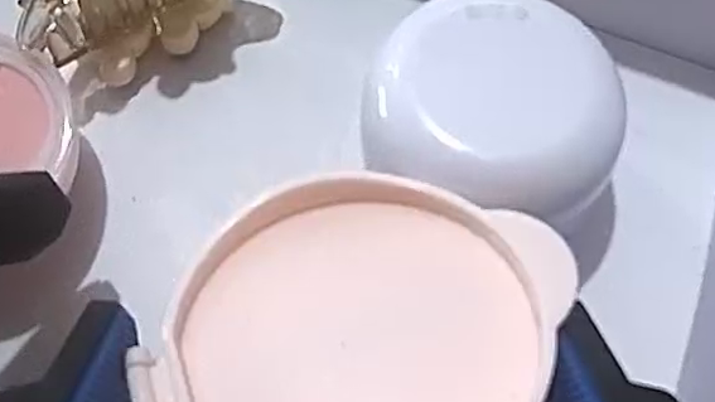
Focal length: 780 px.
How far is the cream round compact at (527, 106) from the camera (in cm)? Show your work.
Actual size ≈ 4.7 cm
Opposite edges: (377, 55), (622, 139)
Apparent size = √((622 − 377)² + (139 − 55)²) = 259 px
Depth = focal length × actual size / apparent size = 780 × 4.7 / 259 = 14.2 cm
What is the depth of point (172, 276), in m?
0.156
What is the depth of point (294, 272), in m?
0.121
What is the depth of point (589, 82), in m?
0.133
